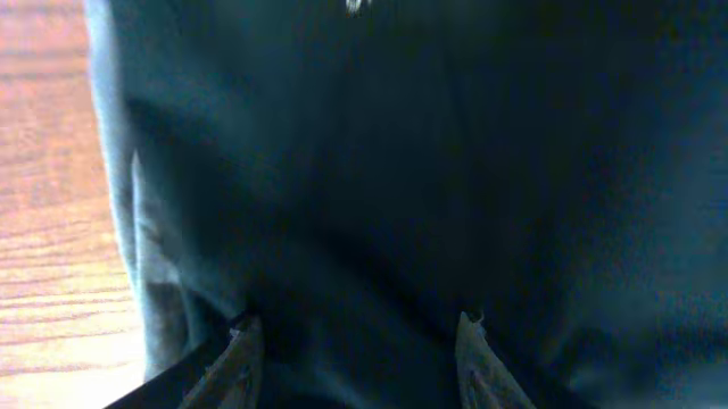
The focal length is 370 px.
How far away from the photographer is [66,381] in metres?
0.192

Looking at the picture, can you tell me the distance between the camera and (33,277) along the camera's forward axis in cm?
18.5

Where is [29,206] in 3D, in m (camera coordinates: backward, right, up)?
(-0.179, -0.162, -0.002)

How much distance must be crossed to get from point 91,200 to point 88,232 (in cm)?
1.6

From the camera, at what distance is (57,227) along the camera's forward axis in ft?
0.589

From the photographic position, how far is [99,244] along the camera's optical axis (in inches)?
7.06

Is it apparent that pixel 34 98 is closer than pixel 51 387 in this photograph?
Yes

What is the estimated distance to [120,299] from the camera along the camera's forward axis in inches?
7.20

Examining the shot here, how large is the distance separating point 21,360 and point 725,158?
0.330m

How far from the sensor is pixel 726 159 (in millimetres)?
132

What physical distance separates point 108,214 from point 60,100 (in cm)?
5.6

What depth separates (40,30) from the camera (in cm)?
16.5

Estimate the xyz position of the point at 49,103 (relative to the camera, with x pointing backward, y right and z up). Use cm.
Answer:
(-17.0, -14.5, 4.6)

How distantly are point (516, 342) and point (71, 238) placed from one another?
20.6 centimetres

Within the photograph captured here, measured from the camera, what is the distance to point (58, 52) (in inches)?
6.55

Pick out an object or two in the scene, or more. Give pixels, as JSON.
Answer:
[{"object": "black cloth", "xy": [398, 170]}]

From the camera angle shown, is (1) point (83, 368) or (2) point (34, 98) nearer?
(2) point (34, 98)
